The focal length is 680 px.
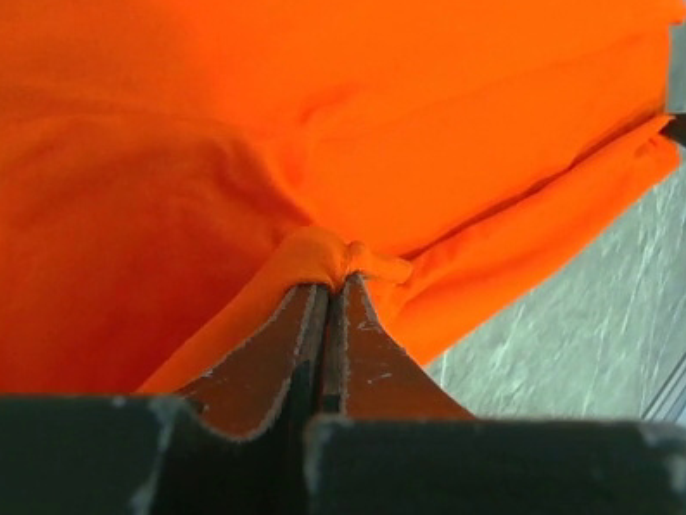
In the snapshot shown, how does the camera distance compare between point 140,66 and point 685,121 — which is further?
point 685,121

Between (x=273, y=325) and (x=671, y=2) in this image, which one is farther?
(x=671, y=2)

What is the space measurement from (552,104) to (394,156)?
0.144 m

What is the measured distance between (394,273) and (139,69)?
15.5 cm

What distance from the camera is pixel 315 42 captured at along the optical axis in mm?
260

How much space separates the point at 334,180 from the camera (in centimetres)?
29.3

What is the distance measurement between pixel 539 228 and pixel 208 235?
25.5cm

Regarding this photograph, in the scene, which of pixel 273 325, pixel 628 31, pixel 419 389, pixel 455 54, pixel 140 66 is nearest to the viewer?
pixel 419 389

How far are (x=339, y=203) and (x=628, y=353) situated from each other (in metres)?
0.435

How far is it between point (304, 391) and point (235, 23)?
0.597 ft

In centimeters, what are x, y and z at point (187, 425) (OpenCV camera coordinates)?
(-0.9, 1.0, 4.2)

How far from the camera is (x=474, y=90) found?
1.126 feet

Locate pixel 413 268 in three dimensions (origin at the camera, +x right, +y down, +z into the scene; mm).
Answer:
(36, 5, 345)

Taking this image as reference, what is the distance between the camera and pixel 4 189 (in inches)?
7.64

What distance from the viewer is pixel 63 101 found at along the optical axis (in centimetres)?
20.0

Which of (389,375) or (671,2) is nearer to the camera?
(389,375)

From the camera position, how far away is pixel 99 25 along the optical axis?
20.2 cm

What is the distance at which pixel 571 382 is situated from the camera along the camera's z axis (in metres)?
0.542

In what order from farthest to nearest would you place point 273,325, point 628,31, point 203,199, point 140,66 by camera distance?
point 628,31 > point 203,199 > point 140,66 > point 273,325

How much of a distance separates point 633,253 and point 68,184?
1.630ft

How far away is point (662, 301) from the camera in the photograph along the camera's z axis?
662 millimetres

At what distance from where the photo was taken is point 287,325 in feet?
0.355

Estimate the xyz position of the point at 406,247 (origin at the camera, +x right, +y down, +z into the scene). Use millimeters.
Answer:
(33, -5, 343)
